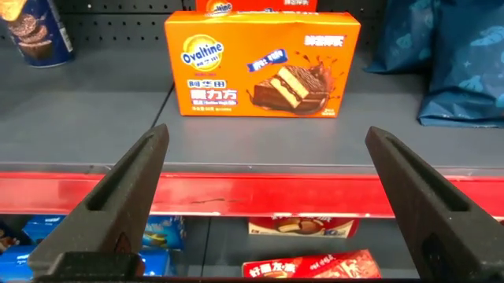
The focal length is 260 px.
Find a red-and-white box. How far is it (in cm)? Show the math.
Location: (350, 266)
Edge pixels: (243, 264), (376, 264)
Span in pixels = 376 - 243 = 133 px
Real span ≈ 25.8 cm
Depth = focal length · real span / span in pixels = 260 · 25.8 / 133 = 50.4 cm
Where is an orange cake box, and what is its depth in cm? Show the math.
Location: (261, 62)
Edge pixels: (172, 62), (350, 65)
Span in pixels = √((350 - 172)² + (65 - 62)²) = 178 px
Real span ≈ 18.8 cm
Depth = focal length · real span / span in pixels = 260 · 18.8 / 178 = 27.5 cm
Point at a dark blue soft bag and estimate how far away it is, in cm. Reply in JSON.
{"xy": [462, 103], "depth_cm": 28.5}
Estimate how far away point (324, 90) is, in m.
0.287
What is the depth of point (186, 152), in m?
0.260
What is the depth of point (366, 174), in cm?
24.2
